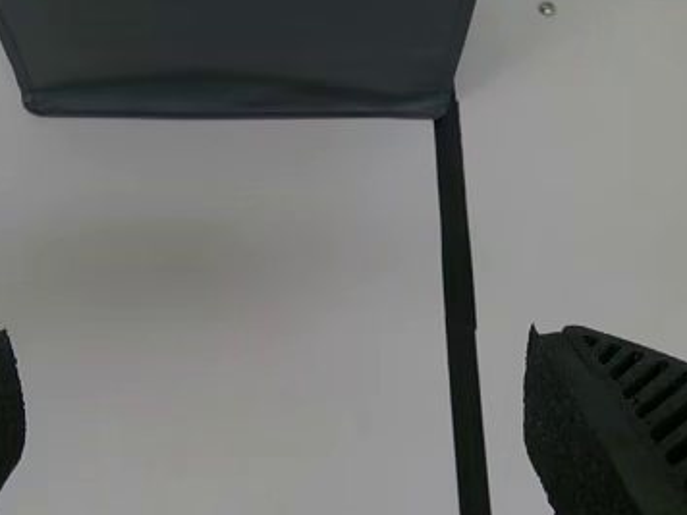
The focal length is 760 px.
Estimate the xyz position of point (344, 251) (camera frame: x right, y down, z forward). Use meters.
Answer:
(0.000, -0.003, 0.493)

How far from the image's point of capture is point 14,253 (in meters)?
0.476

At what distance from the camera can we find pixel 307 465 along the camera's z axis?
42.6cm

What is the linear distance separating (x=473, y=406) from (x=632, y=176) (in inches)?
8.27

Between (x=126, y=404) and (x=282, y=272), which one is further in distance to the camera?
(x=282, y=272)

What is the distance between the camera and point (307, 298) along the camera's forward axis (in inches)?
18.72

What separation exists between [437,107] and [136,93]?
0.679 ft

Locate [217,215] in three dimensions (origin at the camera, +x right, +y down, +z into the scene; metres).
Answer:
(-0.083, -0.027, 0.499)

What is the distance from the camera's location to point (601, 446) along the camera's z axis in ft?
0.284

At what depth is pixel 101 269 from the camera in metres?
0.475

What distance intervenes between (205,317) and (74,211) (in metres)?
0.117

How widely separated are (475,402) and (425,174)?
0.535 ft

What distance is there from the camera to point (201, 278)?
47.7 cm

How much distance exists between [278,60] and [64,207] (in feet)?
0.554

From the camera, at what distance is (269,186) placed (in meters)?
0.512

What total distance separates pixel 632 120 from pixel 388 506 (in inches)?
13.14

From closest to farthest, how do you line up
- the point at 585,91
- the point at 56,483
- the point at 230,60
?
the point at 56,483 < the point at 230,60 < the point at 585,91

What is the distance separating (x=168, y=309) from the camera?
1.527 feet

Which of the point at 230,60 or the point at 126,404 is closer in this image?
the point at 126,404

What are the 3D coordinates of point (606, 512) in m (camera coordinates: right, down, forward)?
(0.030, 0.029, 0.085)

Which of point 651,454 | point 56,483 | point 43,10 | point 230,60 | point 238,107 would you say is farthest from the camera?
point 238,107

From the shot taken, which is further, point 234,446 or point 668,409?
point 234,446

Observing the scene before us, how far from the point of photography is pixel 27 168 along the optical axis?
0.506 metres
